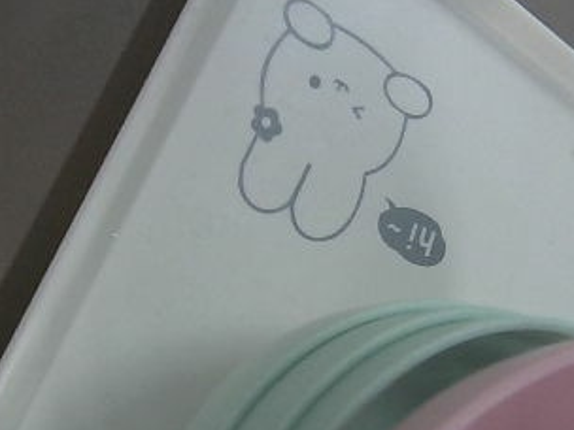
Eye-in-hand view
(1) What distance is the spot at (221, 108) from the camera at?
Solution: approximately 9.9in
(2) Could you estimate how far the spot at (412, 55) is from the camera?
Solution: approximately 11.0in
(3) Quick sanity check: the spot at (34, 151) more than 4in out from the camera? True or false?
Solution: true
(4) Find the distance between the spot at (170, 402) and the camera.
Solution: approximately 9.7in
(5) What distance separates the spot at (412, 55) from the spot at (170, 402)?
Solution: approximately 5.2in
